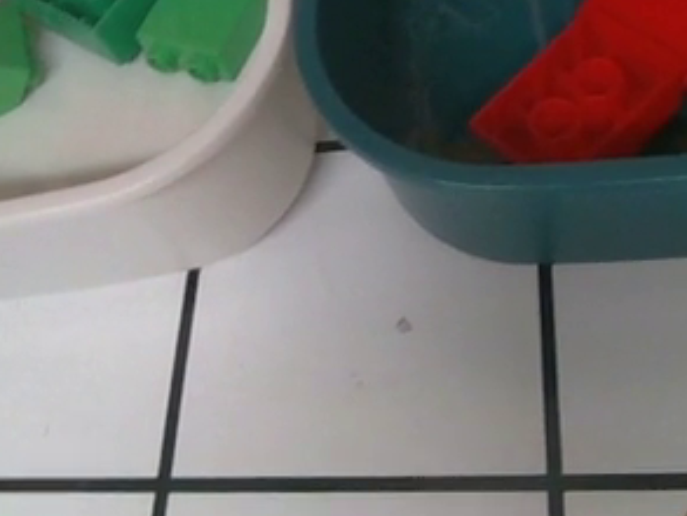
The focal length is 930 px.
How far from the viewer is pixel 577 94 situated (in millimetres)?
236

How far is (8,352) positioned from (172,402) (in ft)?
0.185

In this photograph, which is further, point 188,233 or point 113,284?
point 113,284

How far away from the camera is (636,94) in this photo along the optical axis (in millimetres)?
234

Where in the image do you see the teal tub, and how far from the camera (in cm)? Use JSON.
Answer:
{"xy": [674, 184], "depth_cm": 17.4}

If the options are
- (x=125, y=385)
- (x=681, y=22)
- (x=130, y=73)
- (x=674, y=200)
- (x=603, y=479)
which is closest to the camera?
(x=674, y=200)

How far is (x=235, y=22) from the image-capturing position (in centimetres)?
28.4

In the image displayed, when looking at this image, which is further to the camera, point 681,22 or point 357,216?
point 357,216

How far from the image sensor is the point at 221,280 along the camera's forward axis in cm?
26.5

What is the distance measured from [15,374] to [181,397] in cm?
5.3

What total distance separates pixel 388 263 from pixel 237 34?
0.294ft

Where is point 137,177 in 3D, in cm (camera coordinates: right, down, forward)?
(-4.6, -1.8, 20.6)

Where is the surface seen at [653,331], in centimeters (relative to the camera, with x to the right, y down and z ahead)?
(7.6, 1.8, 22.7)

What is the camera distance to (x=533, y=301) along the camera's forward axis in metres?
0.238

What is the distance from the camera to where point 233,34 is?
0.284 metres

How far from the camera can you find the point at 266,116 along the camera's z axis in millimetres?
221

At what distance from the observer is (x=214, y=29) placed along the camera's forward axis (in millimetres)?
284

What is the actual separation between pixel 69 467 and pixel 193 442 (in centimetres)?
3.6
